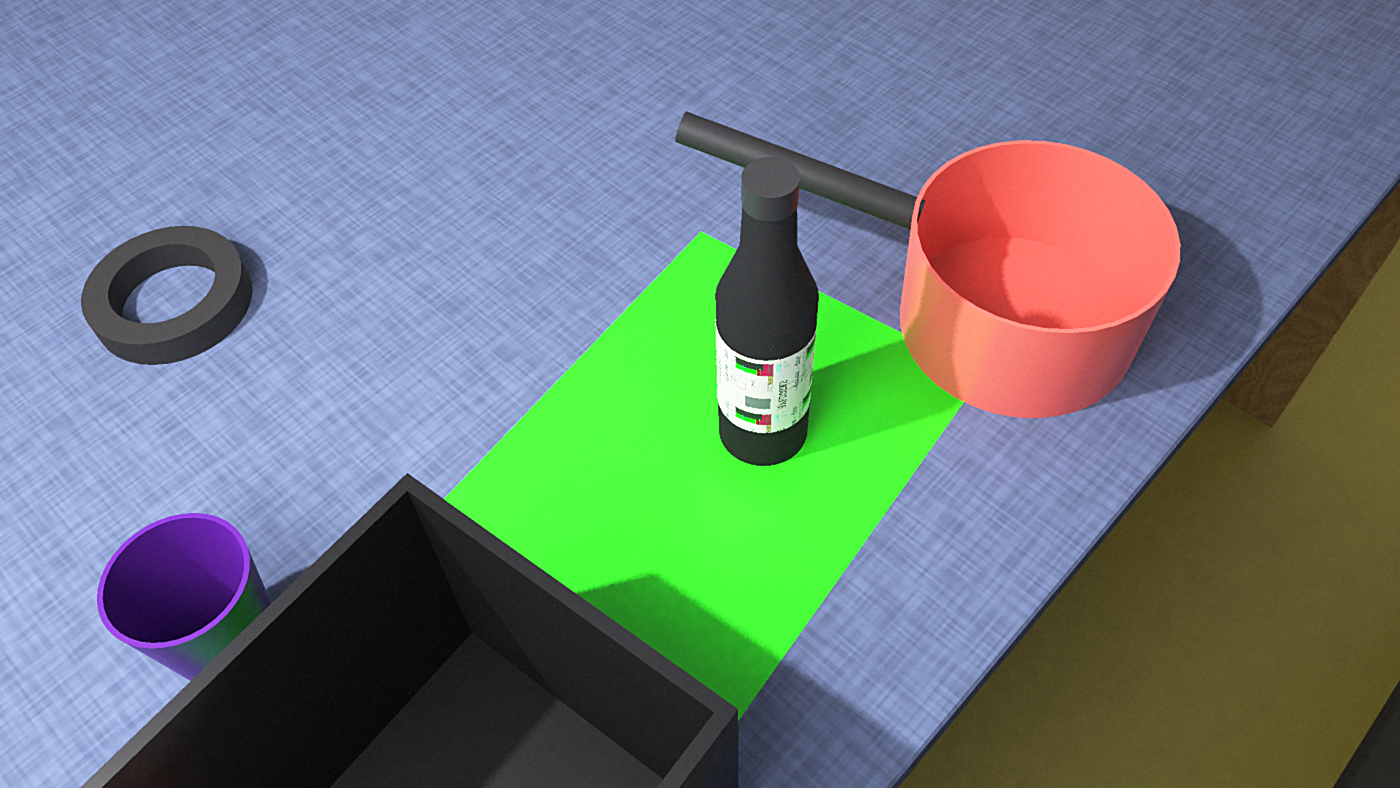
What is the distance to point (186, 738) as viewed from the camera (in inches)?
20.13

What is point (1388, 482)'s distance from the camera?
1.455 metres

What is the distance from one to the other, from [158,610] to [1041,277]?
625mm

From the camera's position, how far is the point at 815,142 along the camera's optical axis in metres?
0.941

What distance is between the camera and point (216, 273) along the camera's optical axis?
843 mm

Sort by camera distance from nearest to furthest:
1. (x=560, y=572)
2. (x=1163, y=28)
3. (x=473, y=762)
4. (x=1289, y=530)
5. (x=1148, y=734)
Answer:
(x=473, y=762) < (x=560, y=572) < (x=1163, y=28) < (x=1148, y=734) < (x=1289, y=530)

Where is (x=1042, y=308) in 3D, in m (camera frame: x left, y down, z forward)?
(-0.245, -0.061, 0.828)

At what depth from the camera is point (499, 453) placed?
30.44 inches

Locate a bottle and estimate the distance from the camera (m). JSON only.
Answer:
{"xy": [766, 323], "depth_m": 0.645}

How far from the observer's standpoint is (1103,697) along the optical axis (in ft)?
4.276

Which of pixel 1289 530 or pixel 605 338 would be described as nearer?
pixel 605 338

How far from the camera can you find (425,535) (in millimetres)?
594

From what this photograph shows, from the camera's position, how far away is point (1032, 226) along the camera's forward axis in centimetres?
85.5

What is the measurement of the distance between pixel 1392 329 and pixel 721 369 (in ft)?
4.265

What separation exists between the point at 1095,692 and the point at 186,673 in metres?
1.007

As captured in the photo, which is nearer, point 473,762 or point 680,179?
point 473,762

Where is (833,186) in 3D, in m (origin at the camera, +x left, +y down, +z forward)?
(-0.089, -0.138, 0.769)

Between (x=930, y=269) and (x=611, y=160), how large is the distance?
1.042 ft

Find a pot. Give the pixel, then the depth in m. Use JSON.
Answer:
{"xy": [1010, 263], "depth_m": 0.853}
